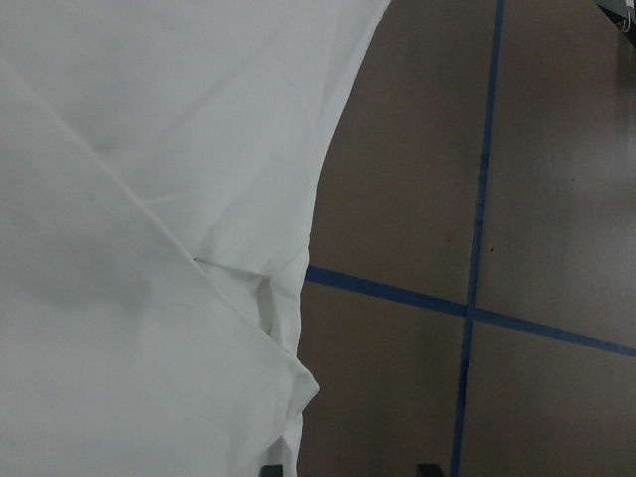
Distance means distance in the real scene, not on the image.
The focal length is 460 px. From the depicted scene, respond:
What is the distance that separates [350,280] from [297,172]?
7.8cm

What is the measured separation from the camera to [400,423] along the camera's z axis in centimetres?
31.9

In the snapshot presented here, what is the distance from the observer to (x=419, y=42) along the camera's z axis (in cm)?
35.9

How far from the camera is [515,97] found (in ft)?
1.425

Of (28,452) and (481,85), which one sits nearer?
(28,452)

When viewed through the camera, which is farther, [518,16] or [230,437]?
[518,16]

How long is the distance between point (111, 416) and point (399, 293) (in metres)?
0.197

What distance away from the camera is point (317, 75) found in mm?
295

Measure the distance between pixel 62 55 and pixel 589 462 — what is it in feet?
1.880

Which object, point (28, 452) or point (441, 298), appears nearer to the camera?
point (28, 452)

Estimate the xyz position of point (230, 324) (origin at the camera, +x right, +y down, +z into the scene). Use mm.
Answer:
(-47, 44, 245)

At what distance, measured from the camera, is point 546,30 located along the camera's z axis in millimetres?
478

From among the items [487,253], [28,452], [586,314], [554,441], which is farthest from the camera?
[586,314]

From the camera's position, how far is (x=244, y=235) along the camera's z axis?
0.835ft

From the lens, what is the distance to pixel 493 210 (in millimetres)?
402

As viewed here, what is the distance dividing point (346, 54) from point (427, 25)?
99 mm

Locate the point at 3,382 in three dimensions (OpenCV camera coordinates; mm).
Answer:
(-127, 57, 186)

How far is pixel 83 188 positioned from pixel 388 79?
0.223m

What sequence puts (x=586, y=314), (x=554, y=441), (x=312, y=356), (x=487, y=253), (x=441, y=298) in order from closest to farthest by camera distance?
(x=312, y=356) < (x=441, y=298) < (x=487, y=253) < (x=554, y=441) < (x=586, y=314)

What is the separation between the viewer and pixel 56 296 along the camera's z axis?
19.8 centimetres

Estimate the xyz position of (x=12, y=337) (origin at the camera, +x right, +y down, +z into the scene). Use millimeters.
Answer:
(-125, 39, 188)

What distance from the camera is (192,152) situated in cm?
24.1

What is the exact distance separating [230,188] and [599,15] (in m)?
0.555
